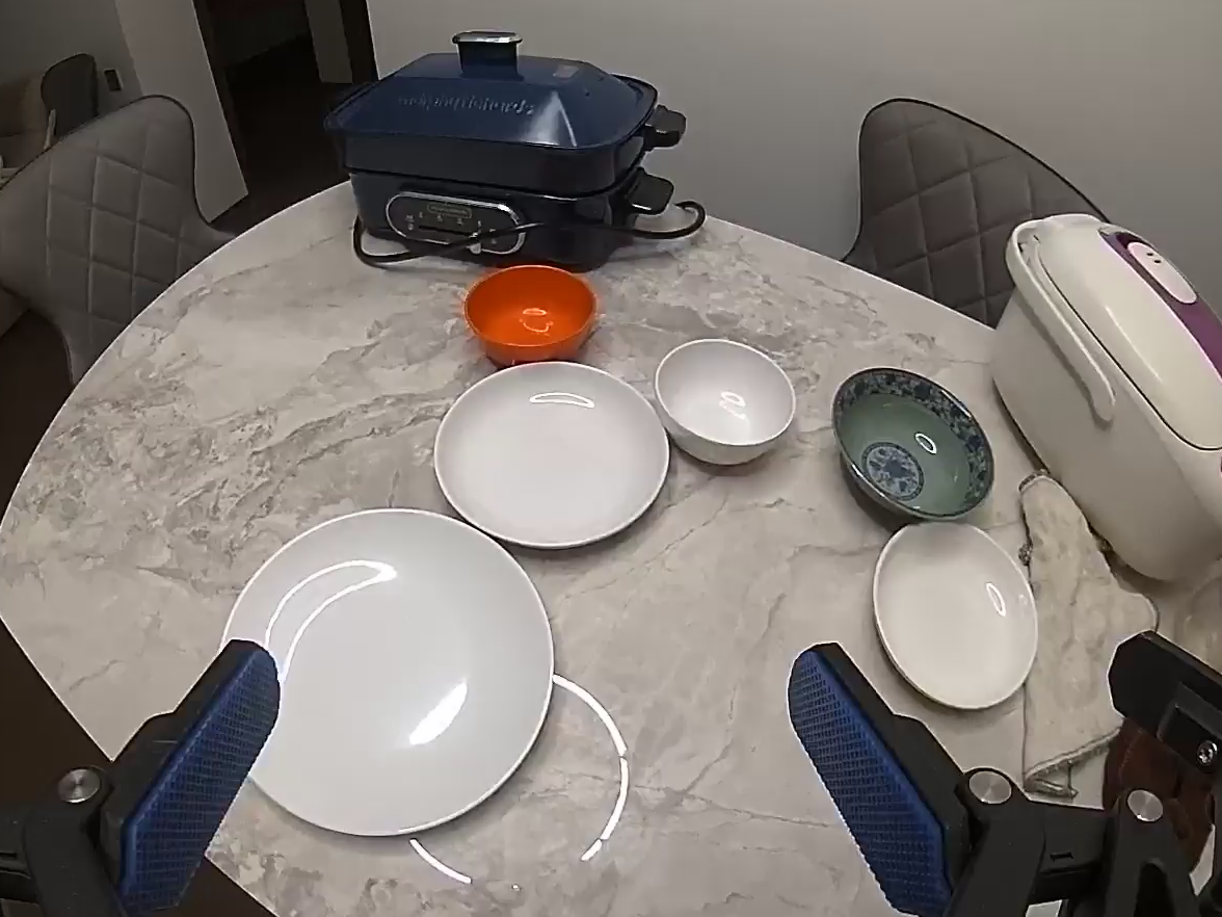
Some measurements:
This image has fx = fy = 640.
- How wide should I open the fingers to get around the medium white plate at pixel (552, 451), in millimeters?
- 176 millimeters, roughly.
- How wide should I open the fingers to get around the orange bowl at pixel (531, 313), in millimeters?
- 112 millimeters, roughly.
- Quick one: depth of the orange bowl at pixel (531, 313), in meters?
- The depth is 0.565 meters.
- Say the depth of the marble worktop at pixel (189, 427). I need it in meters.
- Somewhere near 0.525 meters.
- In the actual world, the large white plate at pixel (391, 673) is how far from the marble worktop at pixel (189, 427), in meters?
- Estimated: 0.311 meters.
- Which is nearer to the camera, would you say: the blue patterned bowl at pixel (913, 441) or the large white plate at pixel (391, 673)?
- Closer: the large white plate
